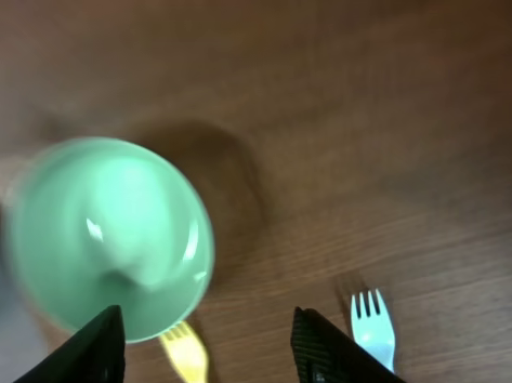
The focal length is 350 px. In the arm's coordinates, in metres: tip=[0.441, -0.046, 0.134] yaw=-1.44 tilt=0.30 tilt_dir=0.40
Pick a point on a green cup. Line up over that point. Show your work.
Green cup: at (108, 236)
Spot straight below the gripper: (237, 216)
Offset right in the picture ~ -0.092 m
Offset up in the picture ~ -0.017 m
Picture right, in the arm's axes = (cos(yaw), sin(yaw)) = (cos(-1.44), sin(-1.44)) = (0.130, -0.991)
Picture up, in the arm's axes = (-sin(yaw), cos(yaw)) = (0.991, 0.130)
Move = offset right * picture right + offset up * picture up = -0.092 * (0.130, -0.991) + (-0.017) * (0.991, 0.130) = (-0.029, 0.089) m
Goal = tip + move = (0.441, -0.046) + (-0.029, 0.089) = (0.412, 0.043) m
Length of the move = sqrt((-0.029)**2 + 0.089**2) = 0.094 m
Lined up already (within 0.02 m)? 0.094 >= 0.02, so no
